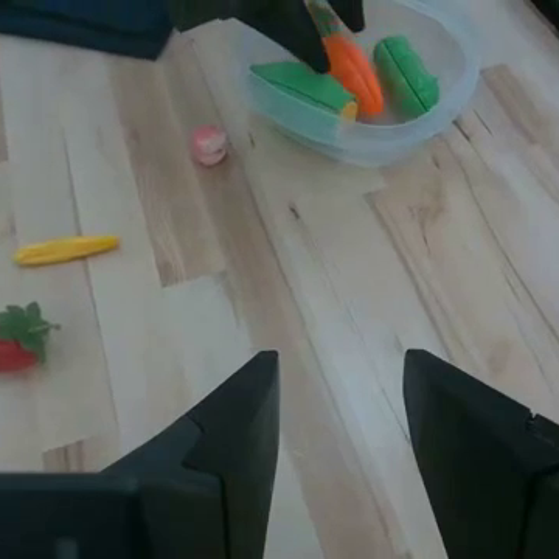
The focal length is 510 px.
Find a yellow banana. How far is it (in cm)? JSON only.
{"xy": [64, 249], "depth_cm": 33.8}
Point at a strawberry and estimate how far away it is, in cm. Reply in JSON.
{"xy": [16, 331], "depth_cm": 28.6}
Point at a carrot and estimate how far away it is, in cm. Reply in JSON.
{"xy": [353, 72], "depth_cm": 37.3}
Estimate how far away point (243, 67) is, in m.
0.370
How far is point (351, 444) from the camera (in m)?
0.288
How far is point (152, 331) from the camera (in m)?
0.318
